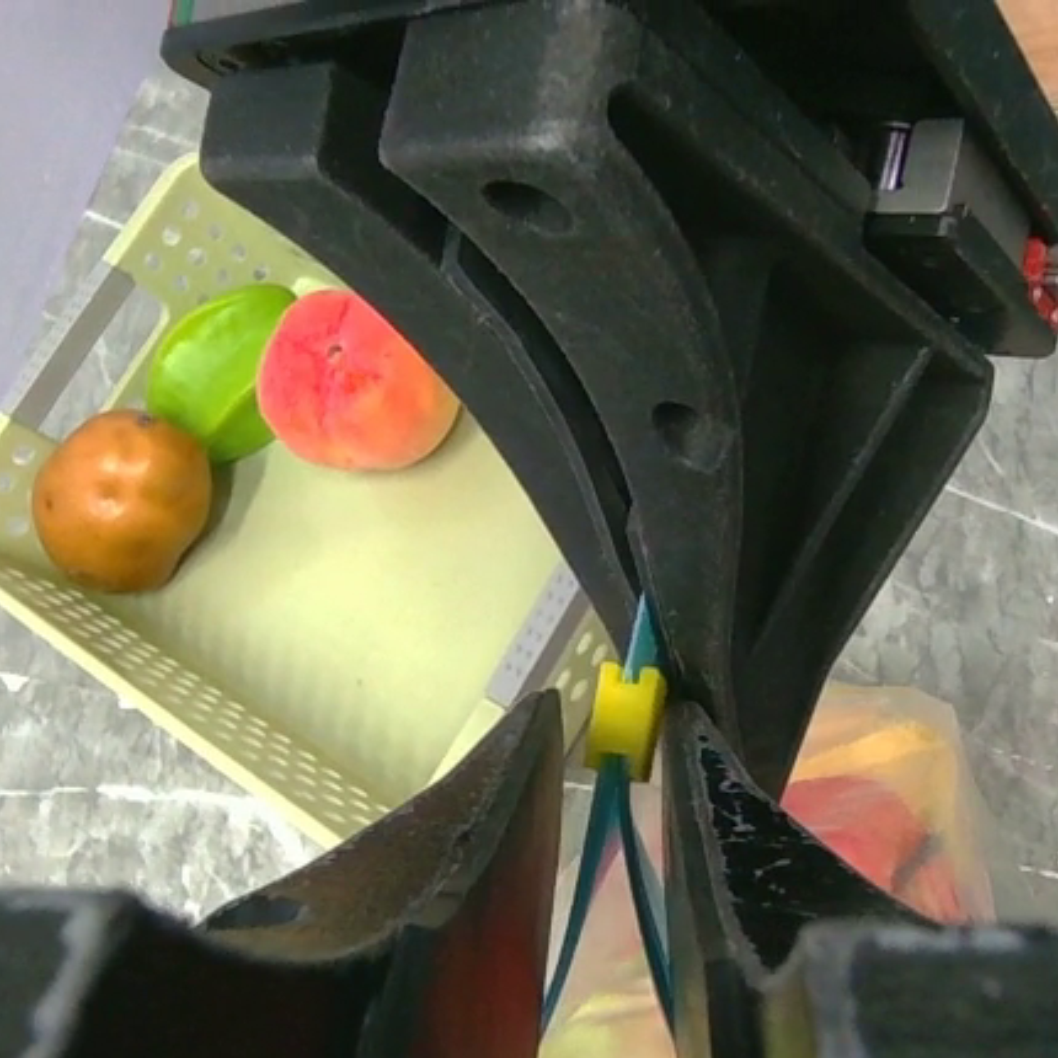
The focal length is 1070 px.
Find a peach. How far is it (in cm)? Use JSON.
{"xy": [357, 407], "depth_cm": 41.6}
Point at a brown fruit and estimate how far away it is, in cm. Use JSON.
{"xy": [119, 498], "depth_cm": 44.3}
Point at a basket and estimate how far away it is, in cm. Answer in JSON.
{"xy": [365, 613], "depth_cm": 45.5}
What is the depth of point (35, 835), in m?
0.476
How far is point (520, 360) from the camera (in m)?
0.118
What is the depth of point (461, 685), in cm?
42.7
